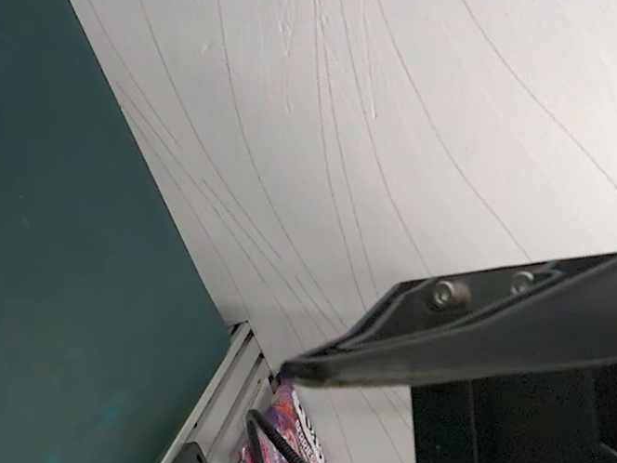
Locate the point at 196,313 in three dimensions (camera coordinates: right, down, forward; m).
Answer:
(-0.122, 0.081, 0.650)

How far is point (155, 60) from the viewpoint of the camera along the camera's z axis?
2.229 feet

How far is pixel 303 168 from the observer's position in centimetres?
68.4

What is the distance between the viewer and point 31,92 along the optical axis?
51.0 centimetres

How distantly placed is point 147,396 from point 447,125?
14.74 inches

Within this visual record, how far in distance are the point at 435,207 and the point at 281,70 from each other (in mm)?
206

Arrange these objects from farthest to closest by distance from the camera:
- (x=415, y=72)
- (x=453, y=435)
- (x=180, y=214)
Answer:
1. (x=180, y=214)
2. (x=415, y=72)
3. (x=453, y=435)

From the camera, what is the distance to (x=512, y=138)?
2.096ft

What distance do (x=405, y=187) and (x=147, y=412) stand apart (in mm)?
336

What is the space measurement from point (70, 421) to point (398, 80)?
425mm

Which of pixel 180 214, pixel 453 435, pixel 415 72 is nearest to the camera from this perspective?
pixel 453 435

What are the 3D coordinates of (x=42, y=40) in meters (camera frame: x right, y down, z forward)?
(-0.246, -0.164, 0.548)

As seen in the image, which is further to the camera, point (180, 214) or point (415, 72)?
point (180, 214)

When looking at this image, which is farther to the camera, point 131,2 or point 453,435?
point 131,2

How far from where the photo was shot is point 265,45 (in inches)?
25.72

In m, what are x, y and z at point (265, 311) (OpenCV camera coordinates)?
(-0.057, 0.090, 0.747)

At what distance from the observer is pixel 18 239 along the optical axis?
442mm

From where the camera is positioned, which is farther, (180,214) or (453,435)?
(180,214)

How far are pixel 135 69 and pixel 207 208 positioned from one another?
167 mm

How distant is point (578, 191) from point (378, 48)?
225 millimetres

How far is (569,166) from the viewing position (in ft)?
2.091

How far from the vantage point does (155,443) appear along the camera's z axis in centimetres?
51.8

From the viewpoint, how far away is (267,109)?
67.3 cm
